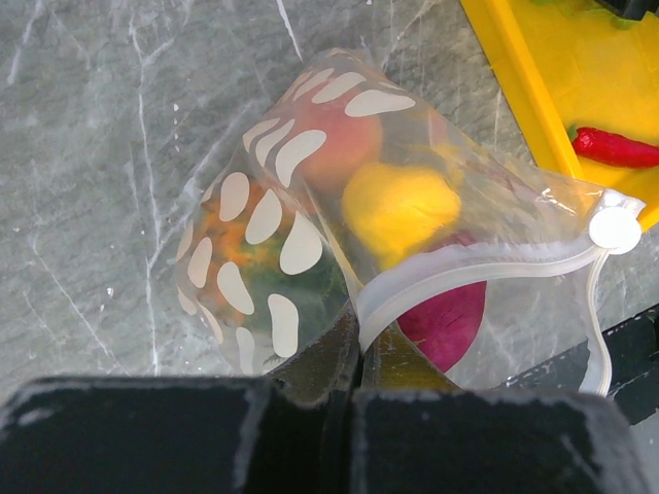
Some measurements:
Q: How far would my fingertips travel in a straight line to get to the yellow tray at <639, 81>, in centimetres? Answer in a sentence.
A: Distance from the claw tips to the yellow tray at <639, 81> is estimated at 43.0 cm.
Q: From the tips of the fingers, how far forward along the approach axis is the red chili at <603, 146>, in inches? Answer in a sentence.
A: The approach depth from the fingertips to the red chili at <603, 146> is about 10.0 in.
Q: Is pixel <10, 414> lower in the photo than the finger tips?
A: Yes.
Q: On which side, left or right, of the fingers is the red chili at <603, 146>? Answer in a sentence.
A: With the gripper as reference, the red chili at <603, 146> sits to the right.
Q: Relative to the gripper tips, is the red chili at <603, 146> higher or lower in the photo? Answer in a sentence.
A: In the photo, the red chili at <603, 146> appears higher than the gripper tips.
